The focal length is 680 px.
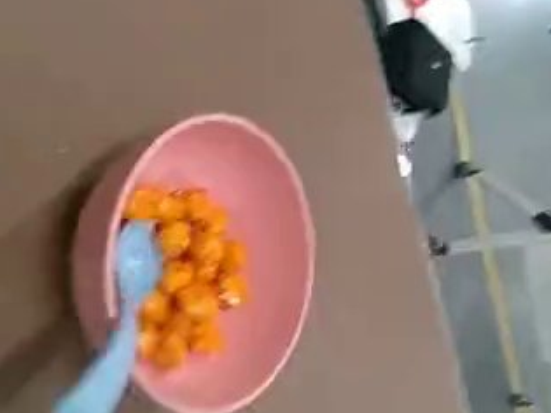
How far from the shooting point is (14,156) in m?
0.282

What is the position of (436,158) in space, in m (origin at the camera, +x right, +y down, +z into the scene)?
(0.653, -0.193, 2.731)

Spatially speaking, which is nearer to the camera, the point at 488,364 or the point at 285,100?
the point at 285,100

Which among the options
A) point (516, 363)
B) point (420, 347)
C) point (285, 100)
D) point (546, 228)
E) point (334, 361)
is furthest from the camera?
point (516, 363)

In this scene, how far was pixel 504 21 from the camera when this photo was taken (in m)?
3.417

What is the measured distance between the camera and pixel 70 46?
0.306 m

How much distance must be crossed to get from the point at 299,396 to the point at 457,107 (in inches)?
103.22

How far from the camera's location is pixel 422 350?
618 millimetres

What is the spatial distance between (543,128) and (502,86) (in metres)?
0.736

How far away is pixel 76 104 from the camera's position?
0.307 m

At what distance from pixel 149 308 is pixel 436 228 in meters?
2.480

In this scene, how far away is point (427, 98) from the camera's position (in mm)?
1944

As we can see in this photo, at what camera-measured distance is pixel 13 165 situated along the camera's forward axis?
0.281m

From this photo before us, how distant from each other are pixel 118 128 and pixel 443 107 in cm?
180.3

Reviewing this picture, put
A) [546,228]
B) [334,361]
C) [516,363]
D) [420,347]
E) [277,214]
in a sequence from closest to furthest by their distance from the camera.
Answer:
[277,214], [334,361], [420,347], [546,228], [516,363]

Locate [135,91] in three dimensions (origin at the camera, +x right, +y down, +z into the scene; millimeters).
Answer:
(-67, -55, 337)

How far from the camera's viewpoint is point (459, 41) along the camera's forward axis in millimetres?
2436

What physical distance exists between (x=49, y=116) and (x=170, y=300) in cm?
9.9

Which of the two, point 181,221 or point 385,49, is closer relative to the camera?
point 181,221

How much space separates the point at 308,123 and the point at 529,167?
140.27 inches

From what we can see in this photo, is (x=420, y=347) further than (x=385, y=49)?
No

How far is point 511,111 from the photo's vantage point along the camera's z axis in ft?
11.532

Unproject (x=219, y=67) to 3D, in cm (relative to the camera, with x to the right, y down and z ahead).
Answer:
(-3.1, -7.7, 38.8)
